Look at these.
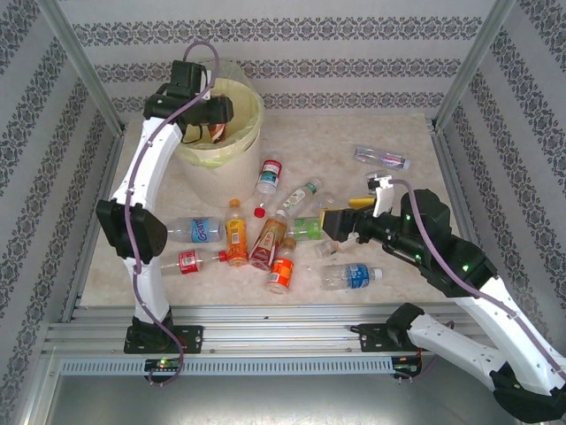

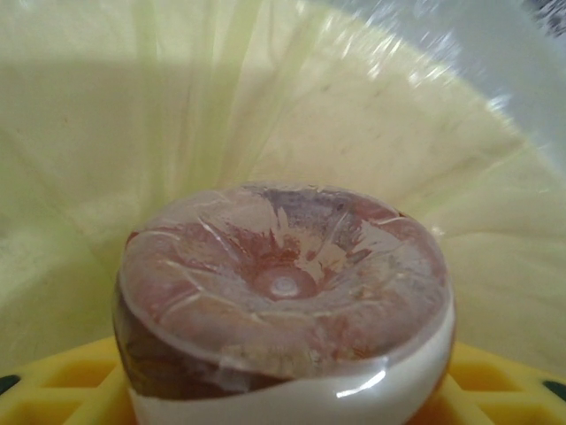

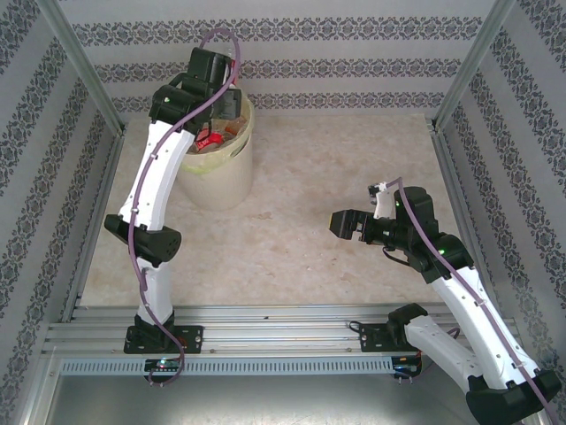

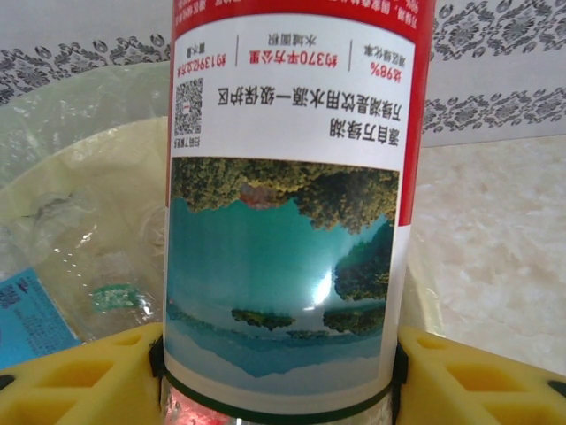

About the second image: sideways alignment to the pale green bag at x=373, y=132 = right by 0.041 m
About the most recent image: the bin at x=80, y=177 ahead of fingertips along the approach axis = 0.144 m
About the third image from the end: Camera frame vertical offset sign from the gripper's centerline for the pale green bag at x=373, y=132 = up
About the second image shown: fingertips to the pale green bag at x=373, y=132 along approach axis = 0.086 m
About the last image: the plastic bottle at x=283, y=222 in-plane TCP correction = right by 0.000 m, up by 0.043 m
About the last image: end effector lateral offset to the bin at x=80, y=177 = left by 0.131 m
